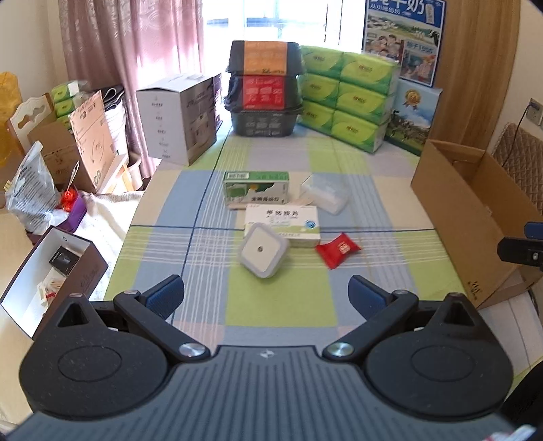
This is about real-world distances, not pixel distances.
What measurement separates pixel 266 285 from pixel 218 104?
20.06 inches

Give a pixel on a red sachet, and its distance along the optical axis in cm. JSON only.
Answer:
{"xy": [338, 250], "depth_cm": 38.0}

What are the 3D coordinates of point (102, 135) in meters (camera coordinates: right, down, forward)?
(-0.846, -0.415, 1.057)

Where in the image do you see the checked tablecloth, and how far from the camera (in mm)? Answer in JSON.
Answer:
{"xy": [272, 302], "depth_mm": 333}

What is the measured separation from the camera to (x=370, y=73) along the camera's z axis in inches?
19.64

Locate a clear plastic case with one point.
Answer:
(324, 193)

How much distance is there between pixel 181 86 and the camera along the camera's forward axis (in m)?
0.452

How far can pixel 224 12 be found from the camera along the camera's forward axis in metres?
1.183

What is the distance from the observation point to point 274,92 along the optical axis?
56.9cm

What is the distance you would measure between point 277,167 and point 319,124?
23.1 cm

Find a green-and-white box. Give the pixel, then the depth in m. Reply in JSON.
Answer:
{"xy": [257, 185], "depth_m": 0.440}

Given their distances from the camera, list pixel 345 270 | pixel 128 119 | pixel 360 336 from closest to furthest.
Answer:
pixel 360 336 < pixel 345 270 < pixel 128 119

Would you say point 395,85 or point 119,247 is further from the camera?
point 119,247

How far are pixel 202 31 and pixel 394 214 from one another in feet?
4.466

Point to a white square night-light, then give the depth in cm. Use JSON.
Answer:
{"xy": [263, 250], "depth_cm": 34.9}

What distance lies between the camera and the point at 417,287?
34.3cm

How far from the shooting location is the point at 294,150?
61.8cm

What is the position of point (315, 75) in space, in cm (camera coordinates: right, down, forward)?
(13.1, -37.7, 59.8)

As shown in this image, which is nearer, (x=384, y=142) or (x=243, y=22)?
(x=384, y=142)

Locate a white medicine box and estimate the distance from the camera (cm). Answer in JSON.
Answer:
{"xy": [284, 224], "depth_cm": 40.8}

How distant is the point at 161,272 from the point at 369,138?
56.8cm

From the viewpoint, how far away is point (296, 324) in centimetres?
30.7

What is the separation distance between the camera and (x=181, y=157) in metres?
0.546
